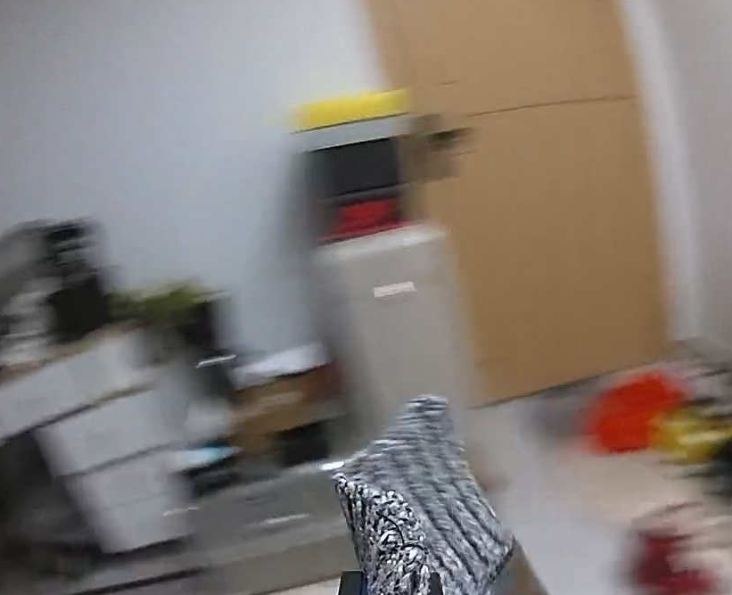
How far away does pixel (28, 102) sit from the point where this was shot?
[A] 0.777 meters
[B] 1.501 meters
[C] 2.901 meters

[B] 1.501 meters

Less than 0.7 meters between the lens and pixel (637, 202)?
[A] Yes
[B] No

[B] No

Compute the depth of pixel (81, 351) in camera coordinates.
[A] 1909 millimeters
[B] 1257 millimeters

[B] 1257 millimeters

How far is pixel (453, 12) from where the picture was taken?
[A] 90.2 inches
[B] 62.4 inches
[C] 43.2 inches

[B] 62.4 inches

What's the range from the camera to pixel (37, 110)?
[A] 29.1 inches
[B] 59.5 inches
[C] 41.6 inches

[B] 59.5 inches

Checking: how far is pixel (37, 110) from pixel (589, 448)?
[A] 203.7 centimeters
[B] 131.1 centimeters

[A] 203.7 centimeters

